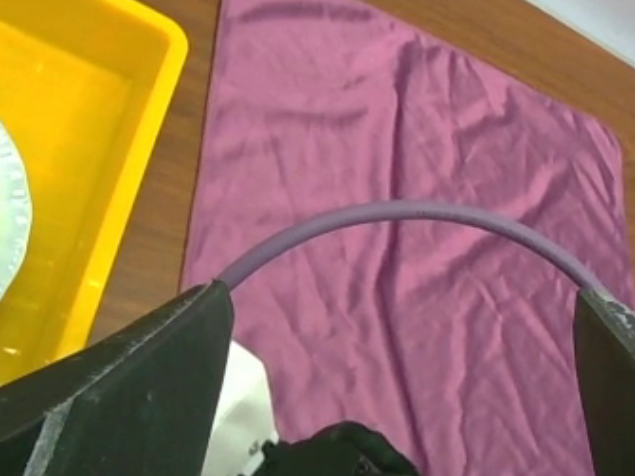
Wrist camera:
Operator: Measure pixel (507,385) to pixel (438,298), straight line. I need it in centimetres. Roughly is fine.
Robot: 9 centimetres.
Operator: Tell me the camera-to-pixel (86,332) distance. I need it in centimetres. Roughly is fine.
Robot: 40 centimetres.
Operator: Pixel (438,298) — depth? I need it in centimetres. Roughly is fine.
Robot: 61 centimetres.
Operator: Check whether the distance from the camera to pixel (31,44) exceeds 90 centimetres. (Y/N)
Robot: N.
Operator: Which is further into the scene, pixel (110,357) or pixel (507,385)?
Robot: Pixel (507,385).
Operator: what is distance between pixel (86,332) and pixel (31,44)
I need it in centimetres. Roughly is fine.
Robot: 21 centimetres.
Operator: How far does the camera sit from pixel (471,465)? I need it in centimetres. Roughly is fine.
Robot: 57 centimetres.
